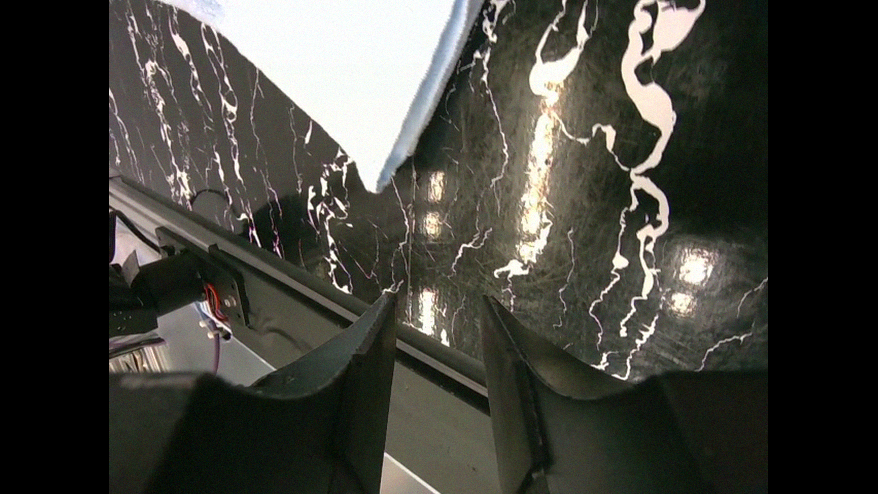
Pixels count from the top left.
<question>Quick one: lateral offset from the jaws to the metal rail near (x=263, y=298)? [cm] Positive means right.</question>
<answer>-18.8</answer>
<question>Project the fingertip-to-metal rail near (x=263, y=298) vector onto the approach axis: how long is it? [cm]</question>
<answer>15.7</answer>
